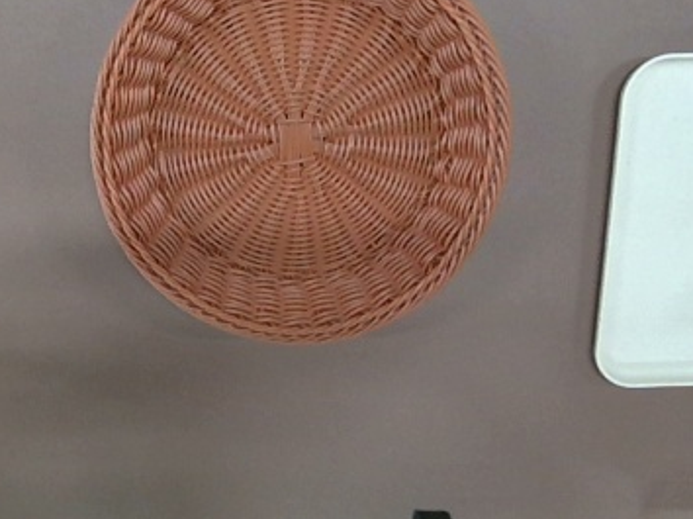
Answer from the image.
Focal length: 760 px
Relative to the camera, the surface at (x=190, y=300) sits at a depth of 0.56 meters.
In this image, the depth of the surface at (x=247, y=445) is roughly 0.65 meters.
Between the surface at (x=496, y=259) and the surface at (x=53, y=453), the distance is 0.41 meters.
